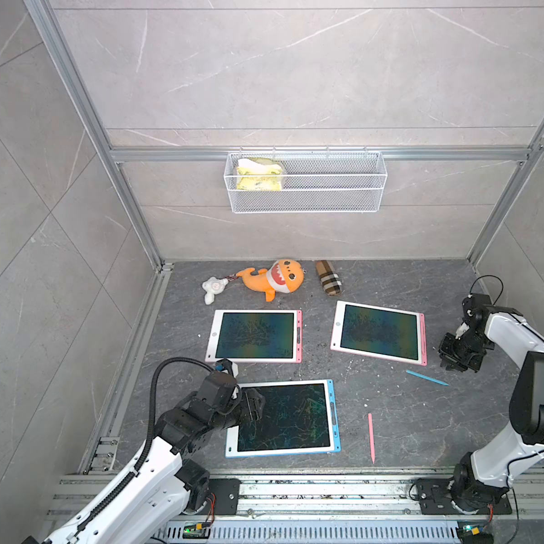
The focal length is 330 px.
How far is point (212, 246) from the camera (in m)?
1.216
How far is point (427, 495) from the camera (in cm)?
74.7
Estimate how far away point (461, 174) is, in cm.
99.8
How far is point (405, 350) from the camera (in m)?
0.991
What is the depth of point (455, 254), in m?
1.253
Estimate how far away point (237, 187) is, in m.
0.885
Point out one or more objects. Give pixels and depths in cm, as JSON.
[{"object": "long pink stylus", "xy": [372, 438], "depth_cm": 83.4}, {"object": "white small plush toy", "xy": [212, 286], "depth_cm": 109.9}, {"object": "white wire mesh basket", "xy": [274, 181], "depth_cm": 88.1}, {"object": "yellow white cloth in basket", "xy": [256, 174], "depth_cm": 88.6}, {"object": "orange shark plush toy", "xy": [285, 276], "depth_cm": 107.3}]
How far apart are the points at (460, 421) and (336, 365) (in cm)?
35.0
